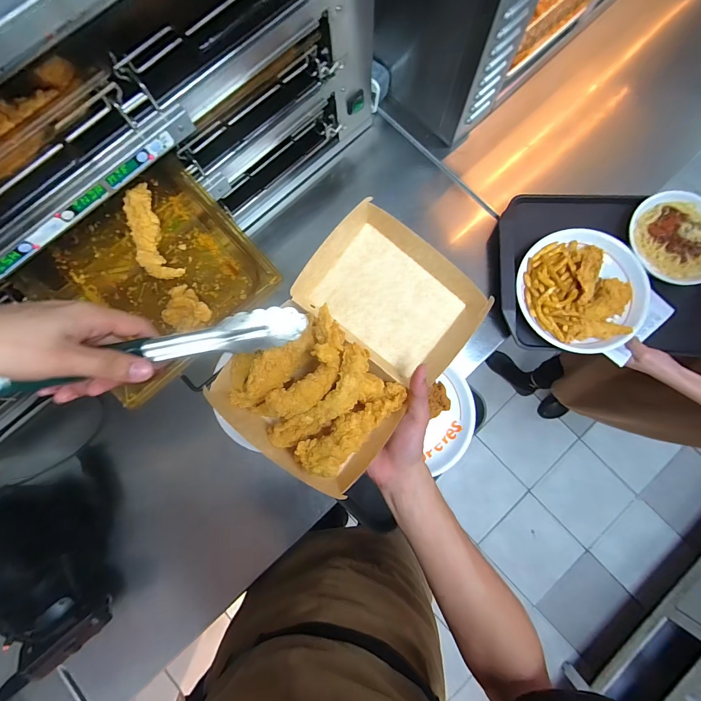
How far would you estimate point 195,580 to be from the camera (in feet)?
1.970

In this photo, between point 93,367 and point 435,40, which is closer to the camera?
point 93,367

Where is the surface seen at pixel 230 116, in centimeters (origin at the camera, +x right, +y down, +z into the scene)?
(-17.5, -34.1, 49.5)

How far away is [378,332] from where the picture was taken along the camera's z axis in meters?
0.397

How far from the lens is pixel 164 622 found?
0.575 m

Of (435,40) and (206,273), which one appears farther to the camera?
(435,40)

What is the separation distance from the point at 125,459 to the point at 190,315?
35.5 cm

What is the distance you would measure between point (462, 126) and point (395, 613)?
0.832 metres

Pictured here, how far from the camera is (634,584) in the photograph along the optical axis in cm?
129.4

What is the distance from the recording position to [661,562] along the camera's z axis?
1316mm

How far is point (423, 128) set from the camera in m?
0.734

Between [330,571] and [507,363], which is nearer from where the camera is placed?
[330,571]

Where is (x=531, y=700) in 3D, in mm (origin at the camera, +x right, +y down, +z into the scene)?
(160, 310, 300)

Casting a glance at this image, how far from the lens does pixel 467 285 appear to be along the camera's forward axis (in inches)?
14.60

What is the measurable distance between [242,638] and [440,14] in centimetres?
105.4

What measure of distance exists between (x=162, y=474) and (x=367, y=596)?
0.416 m

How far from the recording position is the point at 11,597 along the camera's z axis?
0.478 m

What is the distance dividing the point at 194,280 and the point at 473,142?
0.595 m

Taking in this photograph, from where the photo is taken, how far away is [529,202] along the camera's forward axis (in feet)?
2.018

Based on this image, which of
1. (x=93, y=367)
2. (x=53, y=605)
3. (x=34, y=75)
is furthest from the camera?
(x=53, y=605)

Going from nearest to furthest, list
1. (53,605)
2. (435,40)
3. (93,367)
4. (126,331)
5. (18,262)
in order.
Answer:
(93,367) → (126,331) → (18,262) → (53,605) → (435,40)

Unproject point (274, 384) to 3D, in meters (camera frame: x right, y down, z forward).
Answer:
(-0.072, 0.032, 0.323)

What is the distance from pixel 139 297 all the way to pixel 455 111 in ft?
2.040
